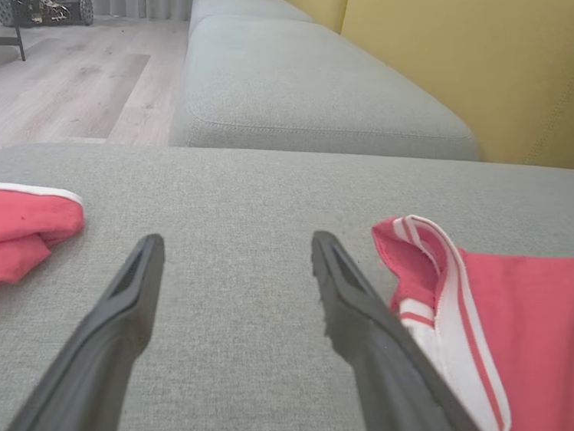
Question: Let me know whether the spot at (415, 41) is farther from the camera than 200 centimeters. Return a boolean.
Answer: false

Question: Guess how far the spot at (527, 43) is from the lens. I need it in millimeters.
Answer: 696 millimeters

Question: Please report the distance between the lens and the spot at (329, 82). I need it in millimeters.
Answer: 761 millimeters

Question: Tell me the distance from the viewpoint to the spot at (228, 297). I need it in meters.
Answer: 0.244 meters

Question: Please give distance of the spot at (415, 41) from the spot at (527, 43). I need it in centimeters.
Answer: 38.0 centimeters

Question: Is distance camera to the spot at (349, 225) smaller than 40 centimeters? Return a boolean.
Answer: true

